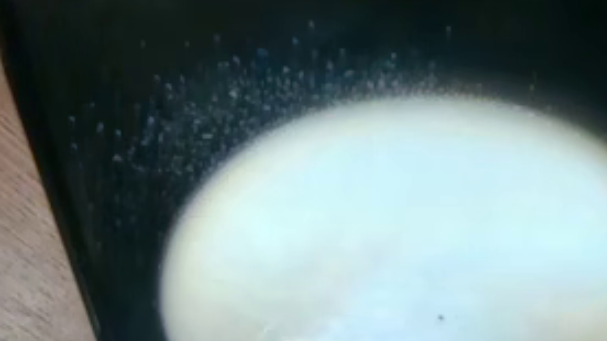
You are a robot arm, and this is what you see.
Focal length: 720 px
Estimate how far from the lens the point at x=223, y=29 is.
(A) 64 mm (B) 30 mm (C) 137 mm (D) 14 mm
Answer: (A) 64 mm
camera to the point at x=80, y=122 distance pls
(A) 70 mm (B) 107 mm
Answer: (A) 70 mm
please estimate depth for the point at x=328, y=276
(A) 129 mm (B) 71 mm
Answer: (B) 71 mm
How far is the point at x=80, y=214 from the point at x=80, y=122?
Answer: 10 mm.
